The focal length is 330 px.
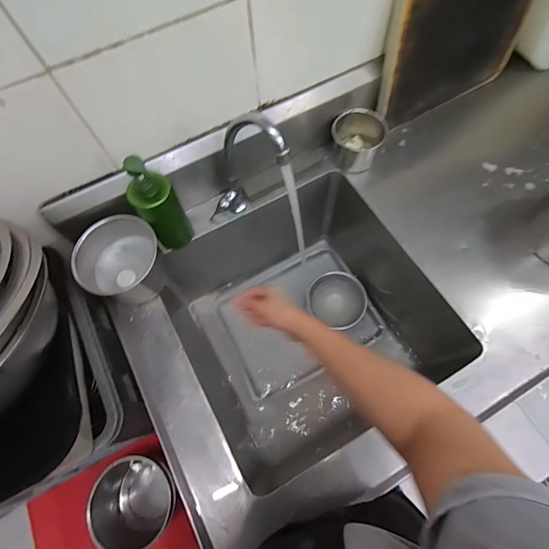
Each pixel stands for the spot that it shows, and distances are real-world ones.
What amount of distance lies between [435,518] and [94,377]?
0.594 m

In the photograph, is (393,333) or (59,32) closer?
(59,32)

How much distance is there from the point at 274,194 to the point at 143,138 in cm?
29.6

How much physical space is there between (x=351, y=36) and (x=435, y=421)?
0.746m

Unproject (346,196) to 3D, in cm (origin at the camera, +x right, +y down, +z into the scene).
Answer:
(18.8, -20.3, 85.7)

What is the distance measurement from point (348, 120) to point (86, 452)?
2.745 feet

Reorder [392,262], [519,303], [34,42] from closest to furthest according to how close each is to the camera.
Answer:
[34,42] < [519,303] < [392,262]

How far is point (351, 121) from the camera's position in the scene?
75.0cm

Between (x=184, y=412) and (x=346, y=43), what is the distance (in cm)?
82.2

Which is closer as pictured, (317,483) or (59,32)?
(59,32)

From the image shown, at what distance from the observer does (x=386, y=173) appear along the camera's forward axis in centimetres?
83.0

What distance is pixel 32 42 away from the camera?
1.348 feet

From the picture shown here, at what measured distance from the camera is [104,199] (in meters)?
0.614

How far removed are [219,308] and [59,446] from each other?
584mm

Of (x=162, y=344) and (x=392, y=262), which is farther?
(x=392, y=262)

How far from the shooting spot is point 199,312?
100.1 cm

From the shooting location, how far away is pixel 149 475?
0.790 metres

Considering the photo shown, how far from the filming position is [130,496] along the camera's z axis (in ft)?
2.588

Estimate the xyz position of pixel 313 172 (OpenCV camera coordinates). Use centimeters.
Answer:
(9.6, -25.2, 81.7)

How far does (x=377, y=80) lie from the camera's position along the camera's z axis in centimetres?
74.1

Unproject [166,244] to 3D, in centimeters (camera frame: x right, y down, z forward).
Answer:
(-23.3, -6.5, 70.6)

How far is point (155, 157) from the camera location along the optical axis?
630 mm

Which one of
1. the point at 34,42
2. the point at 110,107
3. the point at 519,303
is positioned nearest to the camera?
the point at 34,42
